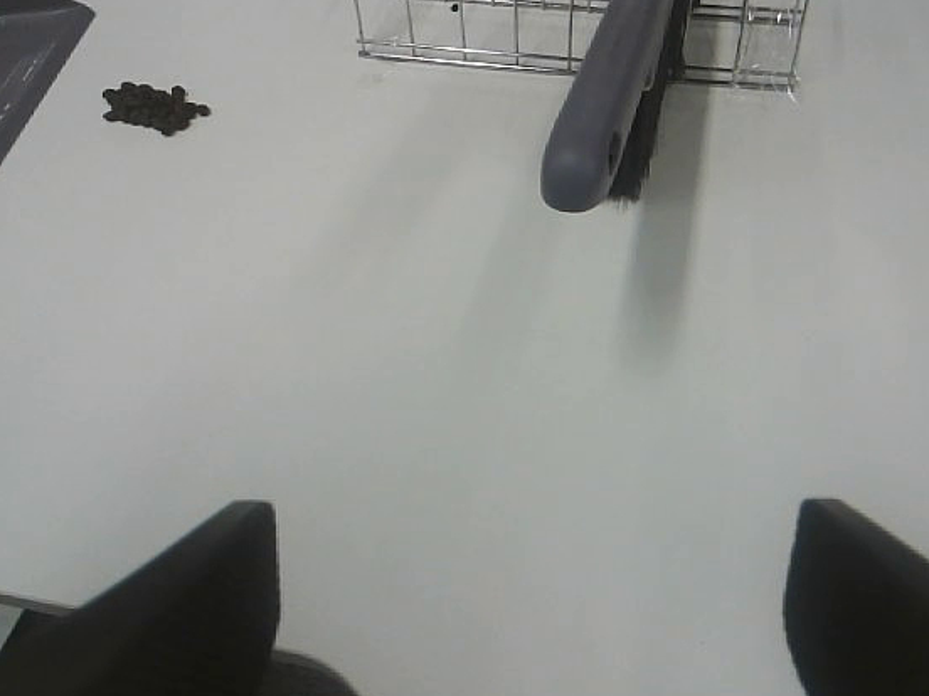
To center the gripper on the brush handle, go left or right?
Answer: The brush handle is positioned to the gripper's right.
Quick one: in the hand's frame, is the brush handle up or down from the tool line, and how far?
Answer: The up/down offset of the brush handle from the tool axis, in the gripper's frame, is 3.1 centimetres up.
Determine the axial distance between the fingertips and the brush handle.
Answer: For the fingertips to be even with the brush handle, the arm must advance 22.9 centimetres.
